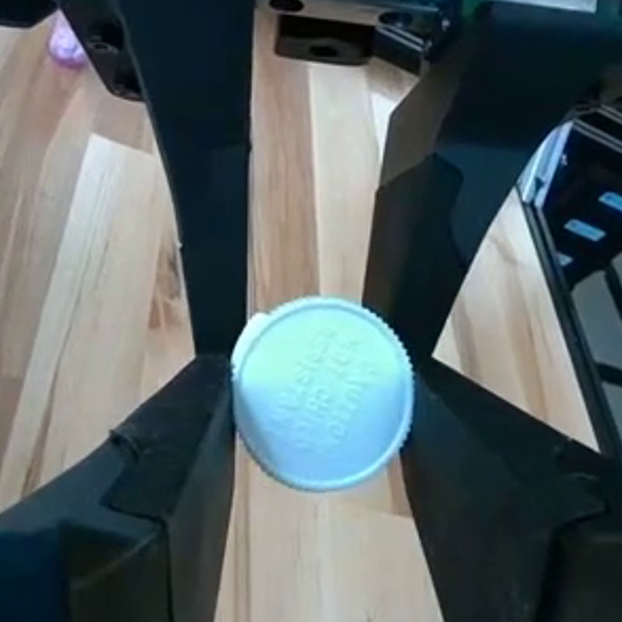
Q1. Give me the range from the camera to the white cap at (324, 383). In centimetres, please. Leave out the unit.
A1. 9.1

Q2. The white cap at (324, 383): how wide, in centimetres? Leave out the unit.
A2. 2.4

